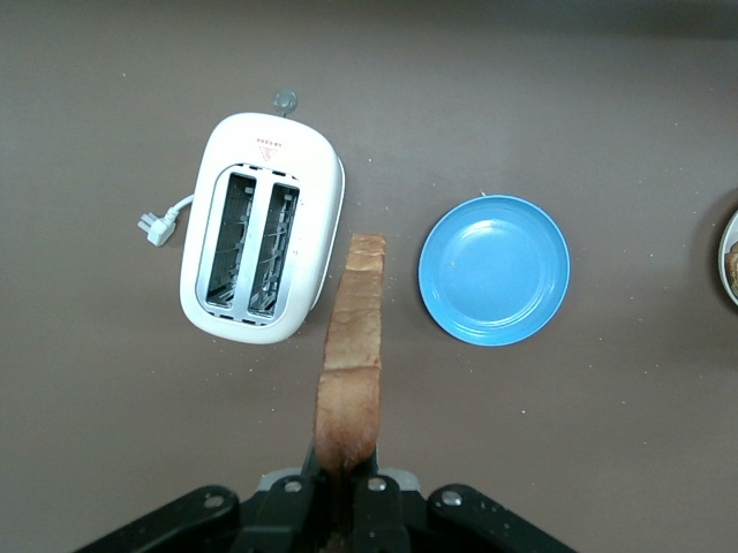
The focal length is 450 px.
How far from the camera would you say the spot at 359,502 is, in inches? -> I'd say 4 inches.
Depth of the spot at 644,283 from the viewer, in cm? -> Estimated at 62 centimetres.
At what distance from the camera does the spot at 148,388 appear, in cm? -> 61 centimetres, roughly.
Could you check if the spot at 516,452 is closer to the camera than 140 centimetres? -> Yep.
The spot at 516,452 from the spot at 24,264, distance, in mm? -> The distance is about 715 millimetres.
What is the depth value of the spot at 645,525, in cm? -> It's 67 centimetres away.
